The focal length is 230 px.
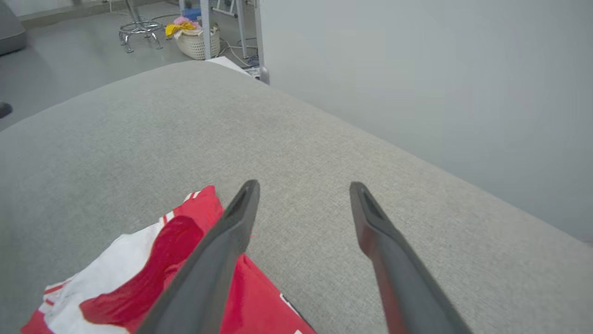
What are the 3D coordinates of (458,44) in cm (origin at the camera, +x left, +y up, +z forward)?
(-29.1, 21.6, 39.6)

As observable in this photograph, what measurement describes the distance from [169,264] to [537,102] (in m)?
0.563

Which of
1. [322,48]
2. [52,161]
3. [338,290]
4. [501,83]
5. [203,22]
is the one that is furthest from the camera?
[203,22]

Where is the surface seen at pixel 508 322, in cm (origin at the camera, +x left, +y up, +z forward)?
(-19.1, -14.0, 19.2)

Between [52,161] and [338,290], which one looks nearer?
[338,290]

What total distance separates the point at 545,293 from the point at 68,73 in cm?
235.2

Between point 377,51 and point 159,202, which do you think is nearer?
point 159,202

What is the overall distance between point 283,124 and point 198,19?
5.423ft

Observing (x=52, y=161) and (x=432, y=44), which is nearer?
(x=52, y=161)

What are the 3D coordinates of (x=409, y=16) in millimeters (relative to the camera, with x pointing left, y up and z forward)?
(-217, 285, 427)

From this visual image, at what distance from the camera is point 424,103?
1.616 ft

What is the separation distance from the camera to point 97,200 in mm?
274

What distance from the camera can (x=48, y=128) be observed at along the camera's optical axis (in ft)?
1.242

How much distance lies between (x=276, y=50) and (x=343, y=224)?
0.660 m

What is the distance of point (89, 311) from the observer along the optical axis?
0.488ft

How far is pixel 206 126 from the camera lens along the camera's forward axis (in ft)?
1.203

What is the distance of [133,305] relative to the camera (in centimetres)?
16.3

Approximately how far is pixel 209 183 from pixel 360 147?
227 millimetres

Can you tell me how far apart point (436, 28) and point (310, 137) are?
1.029 feet

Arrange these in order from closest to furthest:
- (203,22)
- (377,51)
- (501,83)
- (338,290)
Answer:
(338,290) → (501,83) → (377,51) → (203,22)

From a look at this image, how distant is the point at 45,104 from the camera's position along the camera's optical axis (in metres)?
1.261

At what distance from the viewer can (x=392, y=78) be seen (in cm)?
51.3

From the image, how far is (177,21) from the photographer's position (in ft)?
4.753
